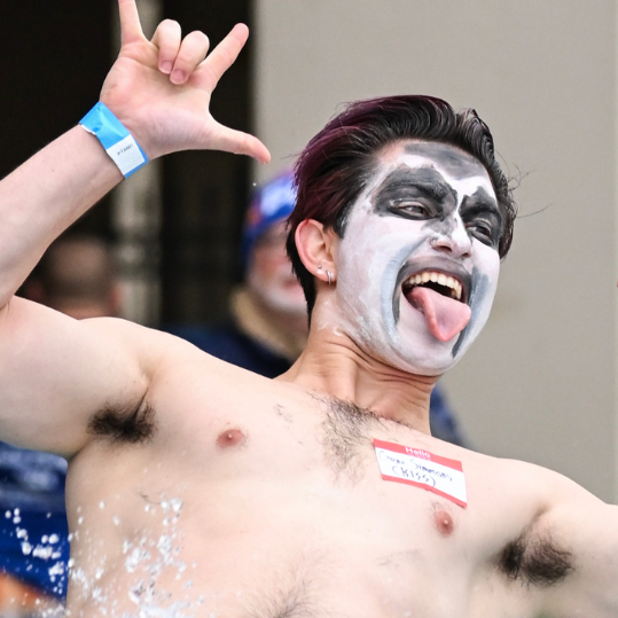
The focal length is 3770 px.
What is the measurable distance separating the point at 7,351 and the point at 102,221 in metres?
15.9

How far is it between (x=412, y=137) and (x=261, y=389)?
554mm

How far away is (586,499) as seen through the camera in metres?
5.79

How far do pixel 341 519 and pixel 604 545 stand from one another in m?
0.56

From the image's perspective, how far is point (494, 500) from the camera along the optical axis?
18.4 ft

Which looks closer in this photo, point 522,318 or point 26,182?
point 26,182

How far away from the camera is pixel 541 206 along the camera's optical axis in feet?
35.2

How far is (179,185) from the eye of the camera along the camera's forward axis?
22.5m

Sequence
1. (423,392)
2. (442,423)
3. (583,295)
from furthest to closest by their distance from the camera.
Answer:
1. (583,295)
2. (442,423)
3. (423,392)

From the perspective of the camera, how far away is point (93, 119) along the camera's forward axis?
5038 mm

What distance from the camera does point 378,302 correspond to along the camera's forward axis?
18.5ft

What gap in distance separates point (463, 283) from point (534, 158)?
200 inches

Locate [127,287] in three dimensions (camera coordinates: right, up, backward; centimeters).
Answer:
(-92, 11, -1916)

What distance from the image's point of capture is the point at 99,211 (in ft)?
69.1

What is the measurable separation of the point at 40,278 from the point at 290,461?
21.8 ft

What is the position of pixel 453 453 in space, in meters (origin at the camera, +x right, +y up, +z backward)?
(0.22, -0.22, -5.73)

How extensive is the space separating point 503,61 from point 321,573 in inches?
228

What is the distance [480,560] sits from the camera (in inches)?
218

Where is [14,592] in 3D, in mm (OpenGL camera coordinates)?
(-640, -615, -8174)

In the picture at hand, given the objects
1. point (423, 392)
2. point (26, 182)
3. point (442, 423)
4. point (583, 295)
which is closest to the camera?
point (26, 182)

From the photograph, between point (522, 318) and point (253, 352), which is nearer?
point (253, 352)

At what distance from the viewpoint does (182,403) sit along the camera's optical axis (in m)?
5.35

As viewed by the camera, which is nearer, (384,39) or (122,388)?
(122,388)
